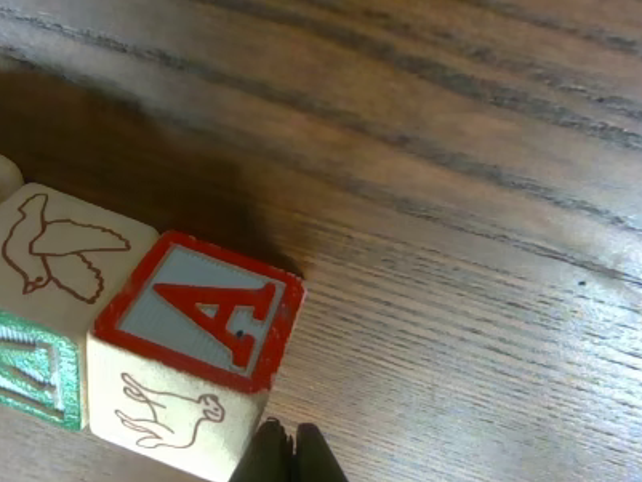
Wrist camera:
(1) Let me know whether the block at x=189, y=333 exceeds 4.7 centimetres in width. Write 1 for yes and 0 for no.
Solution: 0
